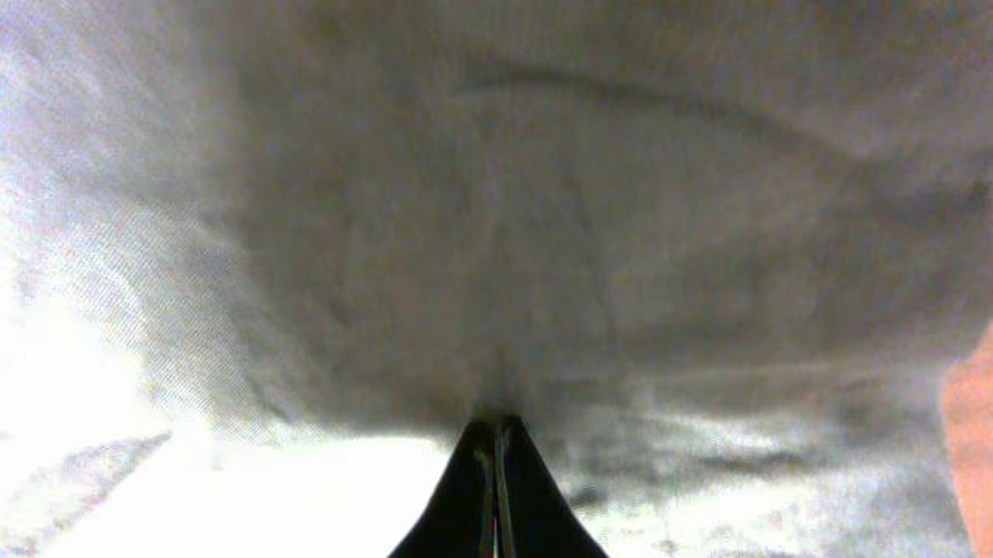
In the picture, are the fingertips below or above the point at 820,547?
above
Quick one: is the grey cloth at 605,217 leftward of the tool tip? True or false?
false
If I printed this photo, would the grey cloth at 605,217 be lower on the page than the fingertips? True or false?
false
